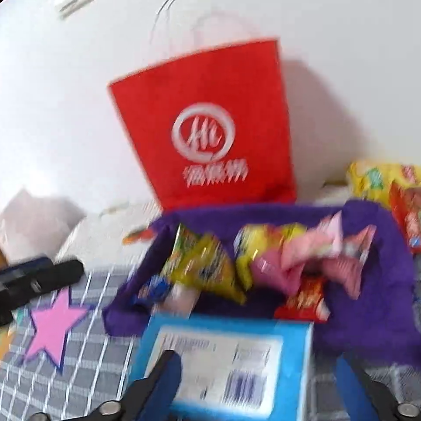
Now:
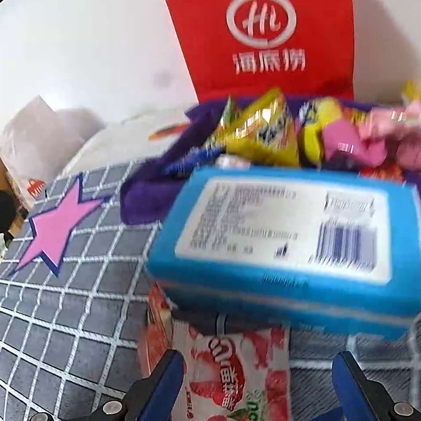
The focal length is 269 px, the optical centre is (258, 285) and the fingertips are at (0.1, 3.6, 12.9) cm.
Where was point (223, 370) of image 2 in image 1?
out of view
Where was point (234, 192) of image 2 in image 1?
[176, 342]
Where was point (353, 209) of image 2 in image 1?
[253, 358]
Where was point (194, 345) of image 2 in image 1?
out of view
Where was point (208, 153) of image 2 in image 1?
[166, 281]
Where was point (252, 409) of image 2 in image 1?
out of view
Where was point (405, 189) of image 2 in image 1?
[301, 331]
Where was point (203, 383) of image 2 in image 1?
out of view
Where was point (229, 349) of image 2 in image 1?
out of view
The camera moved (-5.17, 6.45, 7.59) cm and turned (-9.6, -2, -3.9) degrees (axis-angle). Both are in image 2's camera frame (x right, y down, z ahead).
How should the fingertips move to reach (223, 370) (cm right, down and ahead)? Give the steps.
Same point in image 1: out of view, so can't triangulate
Estimated depth: about 14.5 cm
Right of the camera: about -2.0 cm
Down from the camera: about 4.8 cm
From the fingertips = (right, down, depth) - fingertips = (-2.0, 4.8, 14.5) - (0.1, 3.6, 12.9) = (-2.1, 1.2, 1.6) cm
Is that point where the fingertips would close? maybe
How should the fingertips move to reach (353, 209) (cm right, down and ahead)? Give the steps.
Same point in image 1: (253, 358)
Lens distortion: too large to triangulate
Estimated depth: about 13.7 cm
Right of the camera: about 5.2 cm
Down from the camera: about -4.2 cm
From the fingertips = (right, down, depth) - fingertips = (5.2, -4.2, 13.7) - (0.1, 3.6, 12.9) = (5.1, -7.8, 0.8) cm
Is that point where the fingertips would close? no
